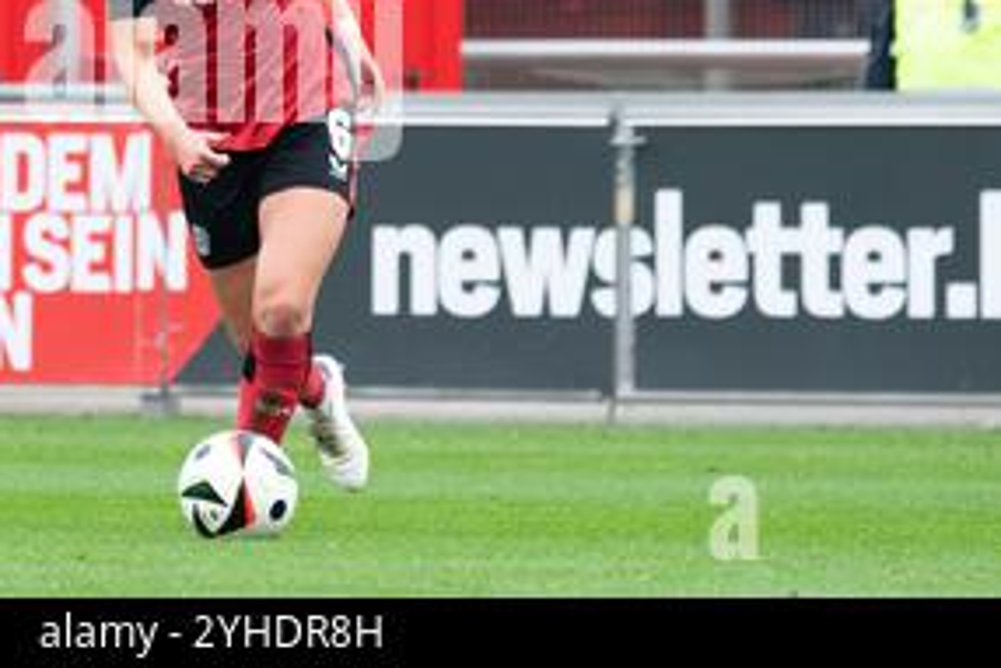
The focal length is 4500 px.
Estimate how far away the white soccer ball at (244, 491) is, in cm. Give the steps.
Endpoints: (174, 485), (299, 485)
Real span ≈ 33.0 cm
Span in pixels = 299 - 174 = 125 px
Distance from the camera = focal length × real span / span in pixels = 4500 × 33.0 / 125 = 1188.0 cm
